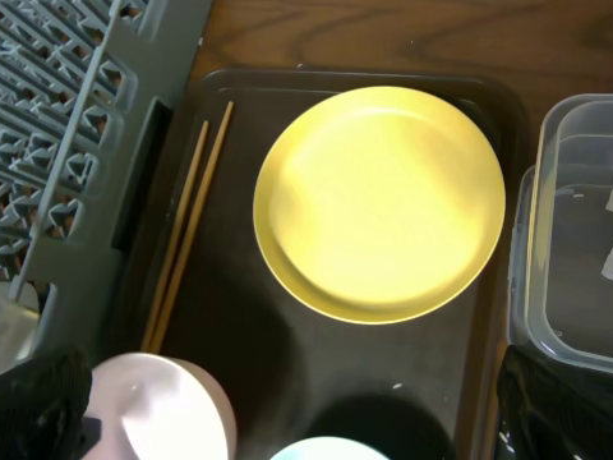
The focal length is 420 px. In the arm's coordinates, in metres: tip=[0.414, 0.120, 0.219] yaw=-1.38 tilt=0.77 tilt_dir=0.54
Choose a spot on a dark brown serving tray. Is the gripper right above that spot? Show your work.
Dark brown serving tray: at (382, 383)
Going straight down, the gripper lands at: (386, 359)
Offset right in the image ≈ -0.004 m
Offset up in the image ≈ -0.017 m
Image right, in the arm's axes = (cos(yaw), sin(yaw)) = (cos(-1.38), sin(-1.38)) = (0.190, -0.982)
Image up, in the arm's axes = (-sin(yaw), cos(yaw)) = (0.982, 0.190)
Move = offset right × image right + offset up × image up = -0.004 × (0.190, -0.982) + (-0.017) × (0.982, 0.190) = (-0.017, 0.001) m
Target = tip + move = (0.414, 0.120) + (-0.017, 0.001) = (0.397, 0.121) m
Distance to move = √((-0.017)² + 0.001²) = 0.017 m
Lined up (within 0.02 m)? 0.017 < 0.02, so yes
